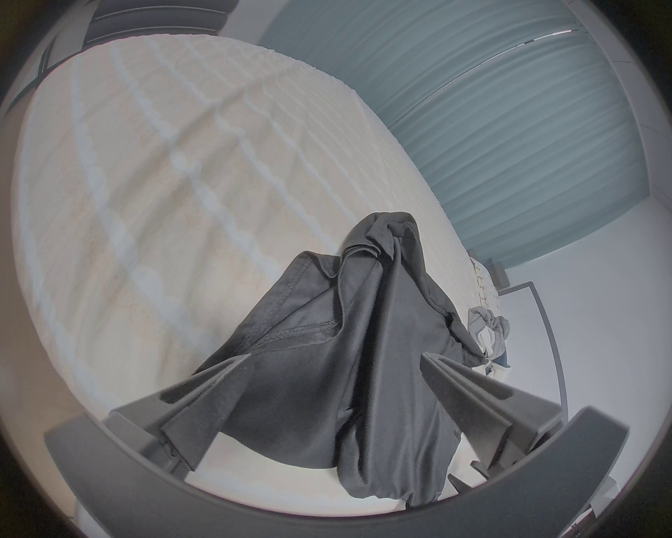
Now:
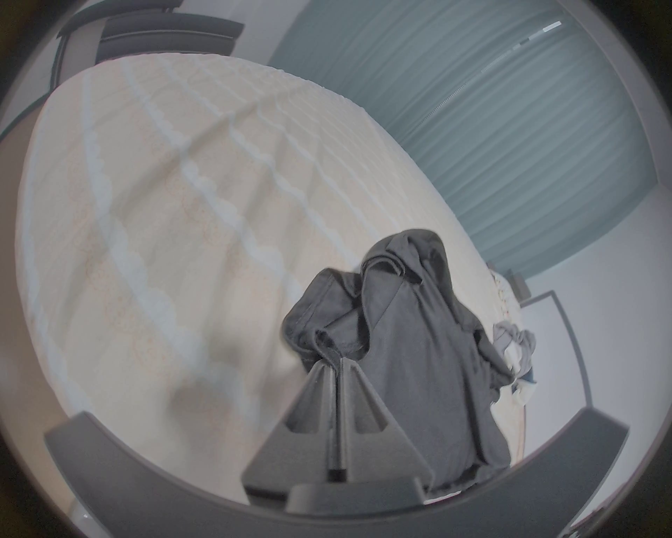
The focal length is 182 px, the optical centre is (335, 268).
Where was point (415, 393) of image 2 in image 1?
[381, 365]
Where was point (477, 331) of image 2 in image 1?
[449, 313]
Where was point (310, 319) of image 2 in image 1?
[289, 296]
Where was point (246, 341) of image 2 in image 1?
[229, 313]
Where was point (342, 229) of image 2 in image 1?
[319, 215]
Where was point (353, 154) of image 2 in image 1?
[337, 140]
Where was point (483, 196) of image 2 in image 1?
[470, 186]
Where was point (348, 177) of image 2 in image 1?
[330, 163]
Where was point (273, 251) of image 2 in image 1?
[253, 235]
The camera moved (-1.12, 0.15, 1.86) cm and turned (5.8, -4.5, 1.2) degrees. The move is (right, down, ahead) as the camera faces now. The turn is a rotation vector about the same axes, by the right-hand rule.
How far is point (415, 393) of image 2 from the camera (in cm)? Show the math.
In image 1: (381, 365)
Lens distortion: too large to triangulate
Depth ≈ 14.4 cm
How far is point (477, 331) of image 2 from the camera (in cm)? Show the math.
In image 1: (449, 313)
Lens distortion: too large to triangulate
Depth ≈ 31.1 cm
